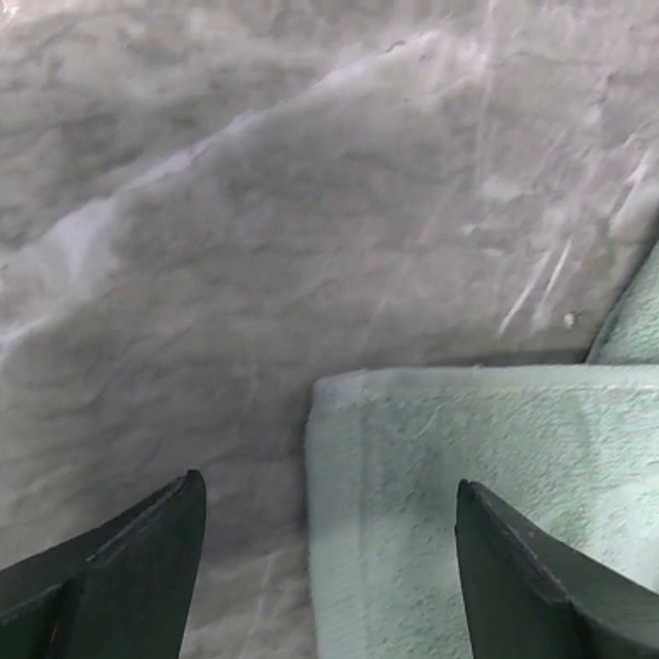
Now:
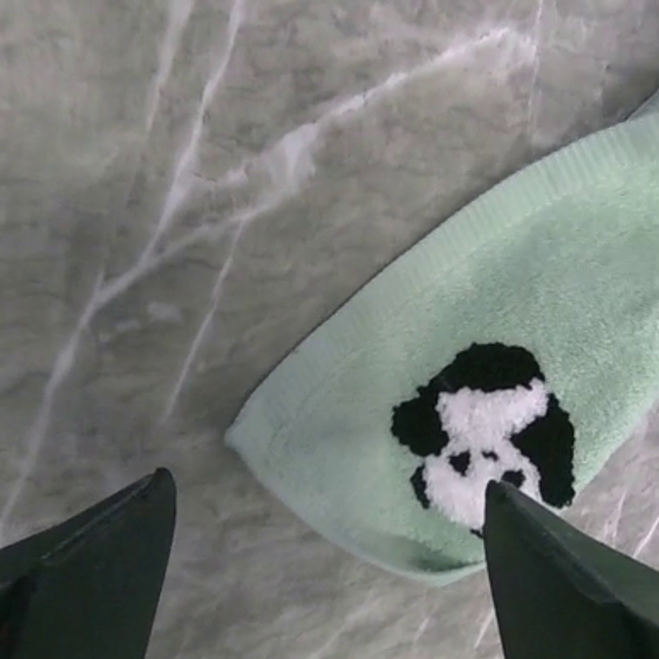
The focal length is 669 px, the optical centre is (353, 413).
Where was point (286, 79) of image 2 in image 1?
[52, 138]
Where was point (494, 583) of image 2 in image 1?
on the gripper
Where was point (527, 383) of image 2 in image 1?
moved
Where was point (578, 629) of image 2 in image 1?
on the gripper
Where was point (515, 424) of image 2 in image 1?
moved
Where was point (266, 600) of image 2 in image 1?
out of view
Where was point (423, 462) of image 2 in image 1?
moved
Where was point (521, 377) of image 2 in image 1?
moved
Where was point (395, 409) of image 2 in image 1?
moved
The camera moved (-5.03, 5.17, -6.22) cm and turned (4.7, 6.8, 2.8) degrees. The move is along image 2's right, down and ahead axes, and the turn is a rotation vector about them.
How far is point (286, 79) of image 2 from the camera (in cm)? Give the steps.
Match in image 1: (52, 138)
Lens distortion: small
Corrected for the turn = (52, 138) rotated by (-4.7, -6.8, -2.8) degrees = (-51, 202)
Shift in x = -51 - 286 = -337 px
Pixels from centre = -51 - 353 = -404 px
Depth = (focal length * move right - pixels from centre * move ahead) / shift = (669 * (-5.03) - (-404) * (-6.22)) / (-337) = (-3365.07 - 2512.88) / (-337) = -5877.95 / (-337) = 17.4 cm
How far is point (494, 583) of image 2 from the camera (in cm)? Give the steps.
Match in image 1: it moves with the camera, so can't triangulate
Depth ≈ 13.9 cm
